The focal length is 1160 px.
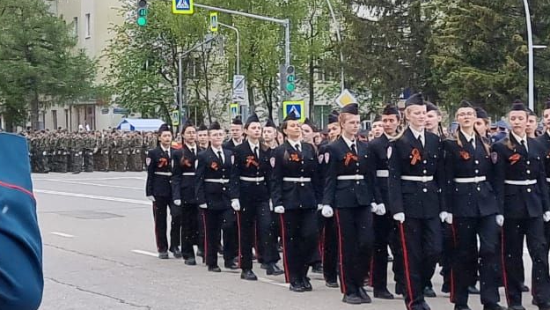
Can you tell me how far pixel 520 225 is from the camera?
11448 mm

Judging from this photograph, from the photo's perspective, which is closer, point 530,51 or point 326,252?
point 326,252

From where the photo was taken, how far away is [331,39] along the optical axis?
64123 millimetres

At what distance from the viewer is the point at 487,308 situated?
1067 centimetres

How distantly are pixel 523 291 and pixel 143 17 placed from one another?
86.4ft

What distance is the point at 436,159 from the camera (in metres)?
11.1

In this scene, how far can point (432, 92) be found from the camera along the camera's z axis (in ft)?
178

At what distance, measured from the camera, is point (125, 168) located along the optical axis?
4905 cm

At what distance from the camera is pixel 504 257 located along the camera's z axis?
11.3 m

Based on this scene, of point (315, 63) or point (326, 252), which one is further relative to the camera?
point (315, 63)

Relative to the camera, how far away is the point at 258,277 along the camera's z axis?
14.1 meters

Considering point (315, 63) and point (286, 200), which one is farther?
point (315, 63)

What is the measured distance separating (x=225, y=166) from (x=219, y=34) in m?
47.9

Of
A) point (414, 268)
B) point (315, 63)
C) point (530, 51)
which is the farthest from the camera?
point (315, 63)

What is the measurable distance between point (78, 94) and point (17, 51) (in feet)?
12.5

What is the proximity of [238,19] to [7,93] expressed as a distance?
1241cm

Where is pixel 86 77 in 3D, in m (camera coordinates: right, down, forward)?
(-9.43, -3.90, 58.47)

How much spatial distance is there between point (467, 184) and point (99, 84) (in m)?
60.1

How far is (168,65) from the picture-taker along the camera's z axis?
65.4 metres

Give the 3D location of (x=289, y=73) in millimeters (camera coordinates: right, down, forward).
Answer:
(499, -2709, 38811)

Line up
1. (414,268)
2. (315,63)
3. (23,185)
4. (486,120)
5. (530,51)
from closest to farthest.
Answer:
(23,185)
(414,268)
(486,120)
(530,51)
(315,63)

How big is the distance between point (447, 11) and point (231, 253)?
3570cm

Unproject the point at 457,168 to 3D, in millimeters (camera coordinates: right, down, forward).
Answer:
(1729, 130, 11034)
